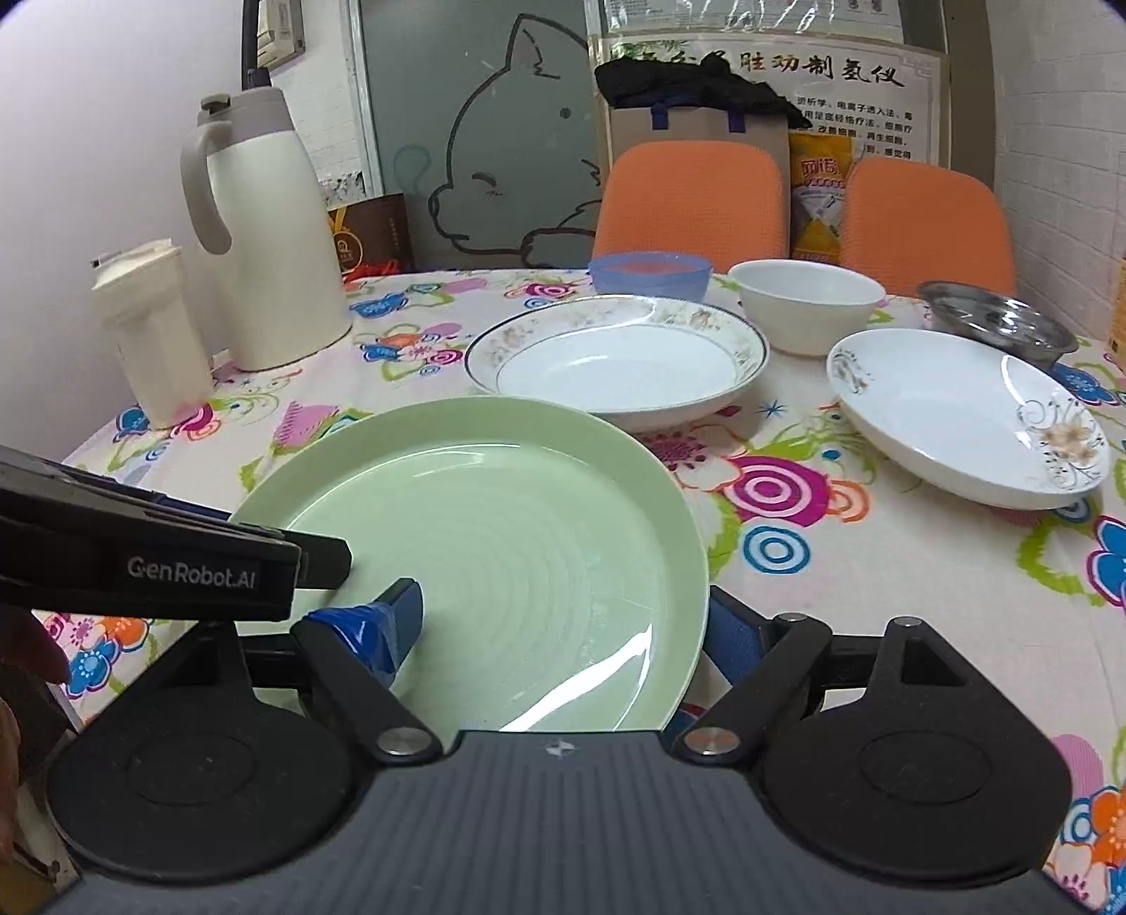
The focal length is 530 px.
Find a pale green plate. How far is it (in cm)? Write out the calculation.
Position in the image: (492, 521)
Endpoints: (415, 648), (636, 442)
Span in pixels = sqrt((636 - 415)^2 + (648 - 442)^2) = 302 px
Actual span ≈ 9.4 cm
Depth = focal length * actual span / span in pixels = 530 * 9.4 / 302 = 16.5 cm
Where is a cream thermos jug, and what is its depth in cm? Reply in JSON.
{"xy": [274, 239], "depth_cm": 36.3}
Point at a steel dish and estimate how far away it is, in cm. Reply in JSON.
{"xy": [999, 317], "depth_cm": 30.6}
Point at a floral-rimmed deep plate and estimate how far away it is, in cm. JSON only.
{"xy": [619, 359], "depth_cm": 33.9}
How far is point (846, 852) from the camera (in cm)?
3.4
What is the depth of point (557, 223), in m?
1.49
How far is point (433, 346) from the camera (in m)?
0.40
